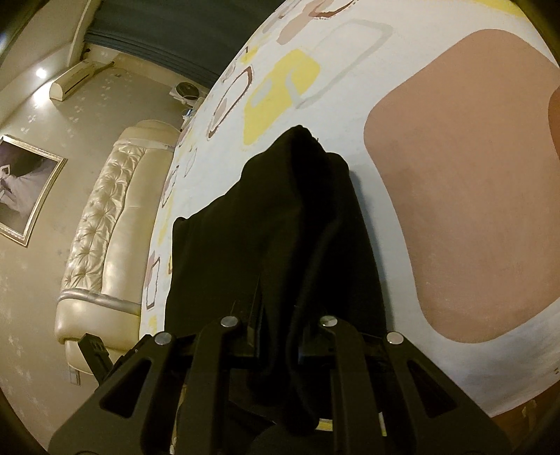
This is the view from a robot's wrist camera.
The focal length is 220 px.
Which lies at the greater depth: pixel (152, 98) or pixel (119, 144)?
Answer: pixel (152, 98)
Does pixel (111, 236) sit beyond the 2000 millimetres mark from the camera? True or false?
Answer: false
Depth to pixel (229, 171), please. (Unit: millimetres)
Answer: about 344 millimetres
Say the depth of pixel (426, 278). (Unit: millimetres)
Answer: about 87 millimetres
Camera-wise, pixel (154, 199) or pixel (402, 316), which is closer?
Answer: pixel (402, 316)
I need the actual distance from pixel (119, 144) to pixel (229, 171), not the on-screen one. (Unit: millimetres)
Answer: about 1700 millimetres
Compute the norm of the vector from pixel (152, 98) to pixel (402, 316). (Unit: millimetres)
Answer: about 3021 millimetres
